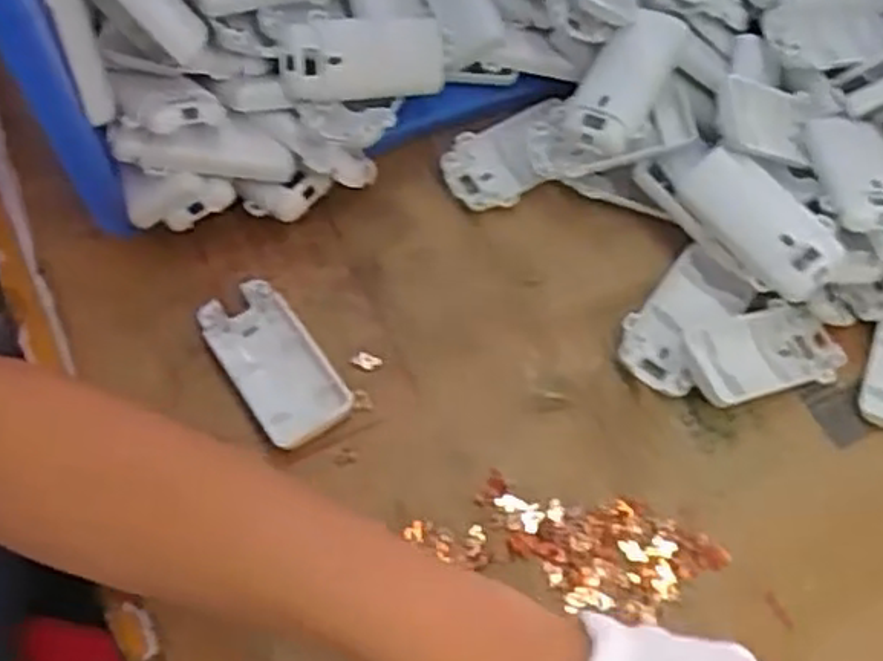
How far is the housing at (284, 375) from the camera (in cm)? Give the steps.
Endpoints: (213, 300), (308, 443)
Actual span: about 9.3 cm
Apparent span = sqrt((308 - 213)^2 + (443 - 300)^2) = 172 px
Focal length: about 930 px
Depth = focal length * actual span / apparent span = 930 * 9.3 / 172 = 50.3 cm
